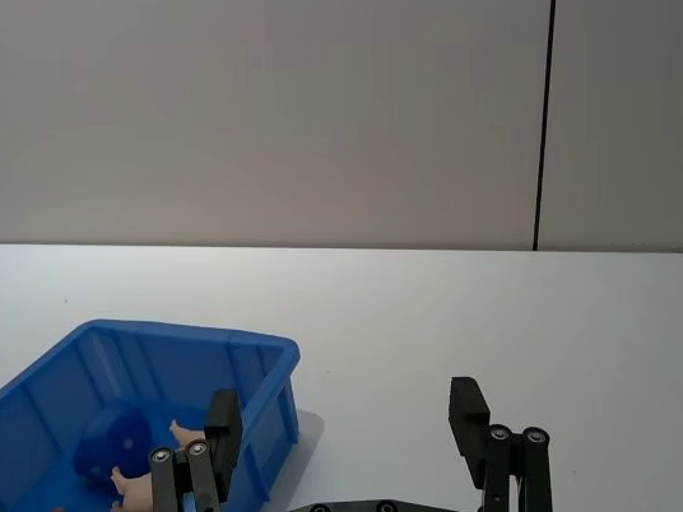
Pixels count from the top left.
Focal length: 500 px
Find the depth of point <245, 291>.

21.0 in

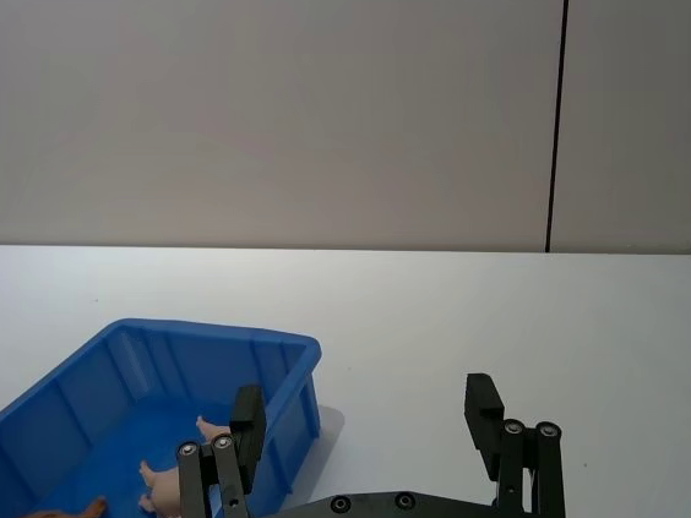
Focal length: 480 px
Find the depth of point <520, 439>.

5.7 in

